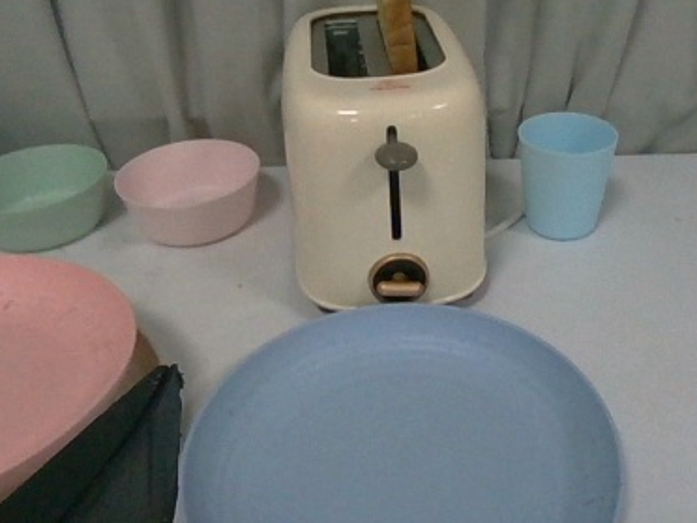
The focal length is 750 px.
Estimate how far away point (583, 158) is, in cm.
55.5
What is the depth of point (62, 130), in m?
0.684
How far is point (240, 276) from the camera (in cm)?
56.6
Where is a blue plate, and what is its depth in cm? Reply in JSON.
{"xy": [400, 475], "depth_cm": 39.7}
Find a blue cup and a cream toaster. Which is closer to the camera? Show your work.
Blue cup: pixel (566, 173), depth ≈ 56.4 cm
Cream toaster: pixel (383, 184), depth ≈ 45.2 cm
Comparison: 45.2 < 56.4
Answer: cream toaster
